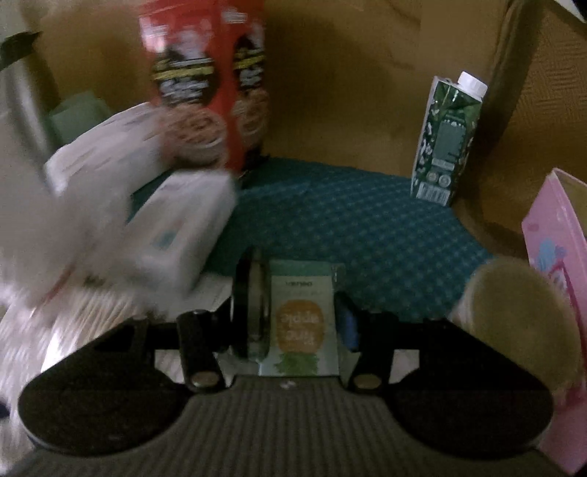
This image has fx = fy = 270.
Tell me the distance between the camera and the spot at (187,354).
[A] 6.8 inches
[B] 1.6 inches
[C] 2.6 inches
[D] 4.2 inches
C
If I'm looking through this camera, how far away is the spot at (377,245)?
[A] 7.5 inches
[B] 14.4 inches
[C] 3.9 inches
A
What is the direct line distance between the spot at (342,140) and the spot at (244,122)?
[A] 2.2 inches
[B] 4.5 inches
[C] 9.5 inches
B
Need depth of the spot at (484,68) from the camera.
[A] 34.4 inches
[B] 7.2 inches
[C] 20.5 inches
[D] 12.2 inches
B
How far does the spot at (215,211) lie from the point of view of this shot?
[A] 7.1 inches
[B] 14.8 inches
A
